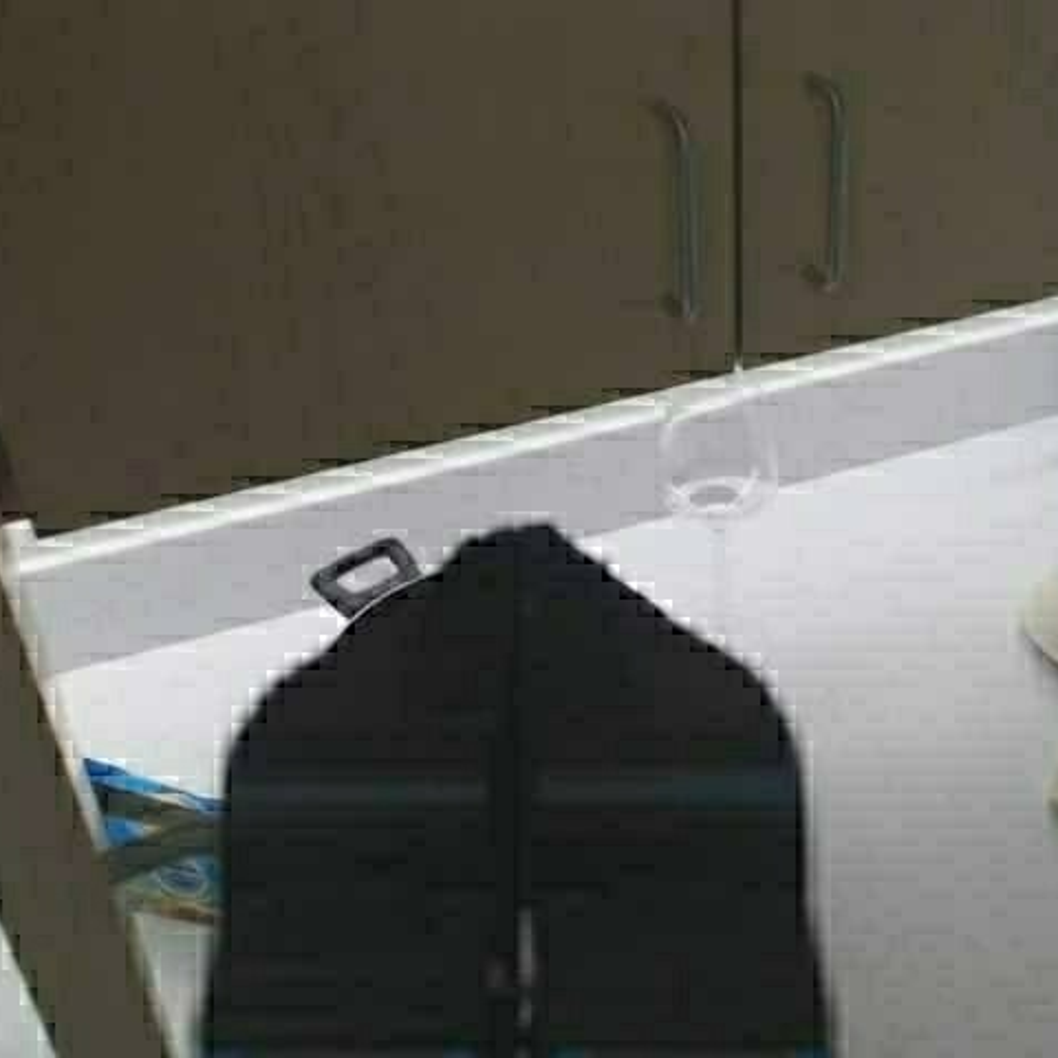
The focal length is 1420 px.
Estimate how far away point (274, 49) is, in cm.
57.1
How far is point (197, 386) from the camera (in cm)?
63.0
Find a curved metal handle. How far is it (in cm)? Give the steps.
Location: (682, 303)
Edges: (672, 105), (689, 322)
Apparent size = sqrt((689 - 672)^2 + (322 - 105)^2) = 218 px
True size ≈ 10.5 cm
Distance from the camera = focal length * true size / apparent size = 1420 * 10.5 / 218 = 68.4 cm
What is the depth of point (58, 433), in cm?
61.8
